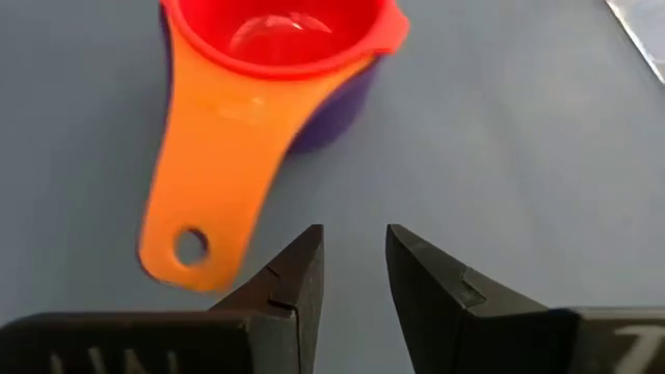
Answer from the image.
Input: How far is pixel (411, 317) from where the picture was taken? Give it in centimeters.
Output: 8.4cm
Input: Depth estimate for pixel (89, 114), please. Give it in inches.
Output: 6.3in
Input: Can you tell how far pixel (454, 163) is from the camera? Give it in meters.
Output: 0.172m
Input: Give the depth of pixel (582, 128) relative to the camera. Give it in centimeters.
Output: 18.9cm
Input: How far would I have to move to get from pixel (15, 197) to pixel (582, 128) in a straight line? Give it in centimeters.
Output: 28.4cm
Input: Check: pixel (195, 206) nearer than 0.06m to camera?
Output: No
